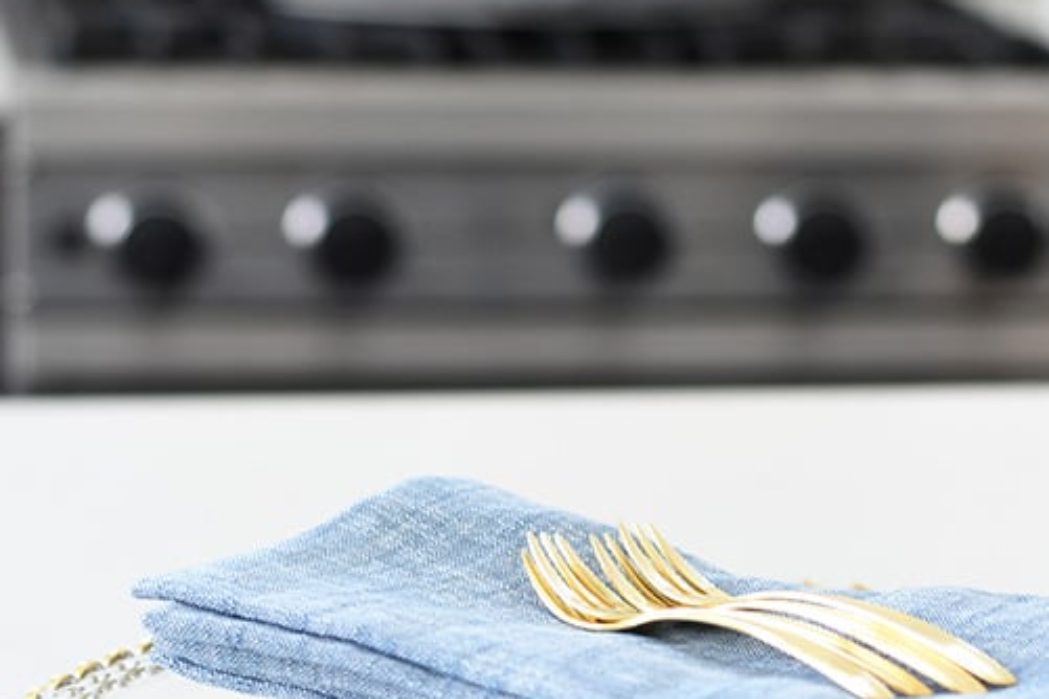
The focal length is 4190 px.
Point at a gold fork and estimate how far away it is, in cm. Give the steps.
Location: (719, 612)
Endpoints: (522, 561), (978, 687)
Size in the image = √((978 − 522)² + (687 − 561)²) = 473 px
Real size ≈ 14.4 cm
Distance = focal length × real size / size in the image = 4190 × 14.4 / 473 = 127.6 cm
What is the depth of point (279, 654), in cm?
122.5
